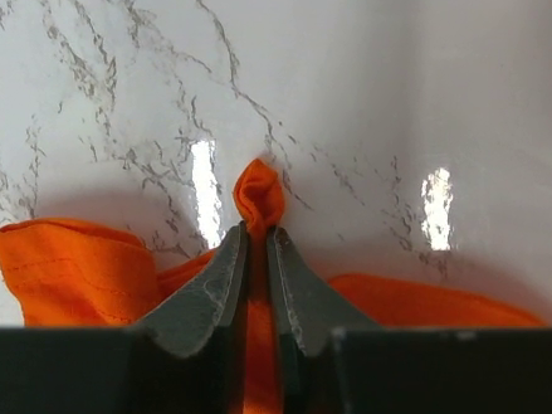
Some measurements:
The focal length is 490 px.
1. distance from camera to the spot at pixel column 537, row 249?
About 5.5 inches
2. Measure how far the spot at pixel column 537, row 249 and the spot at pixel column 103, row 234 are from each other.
About 5.1 inches
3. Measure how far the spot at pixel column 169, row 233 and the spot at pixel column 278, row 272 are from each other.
About 2.3 inches
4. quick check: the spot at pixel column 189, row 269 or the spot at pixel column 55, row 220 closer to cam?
The spot at pixel column 189, row 269
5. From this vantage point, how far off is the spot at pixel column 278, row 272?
About 4.5 inches
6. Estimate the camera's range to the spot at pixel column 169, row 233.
About 6.3 inches
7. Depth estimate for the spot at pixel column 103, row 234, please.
About 6.1 inches
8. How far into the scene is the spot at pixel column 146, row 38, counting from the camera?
About 5.6 inches
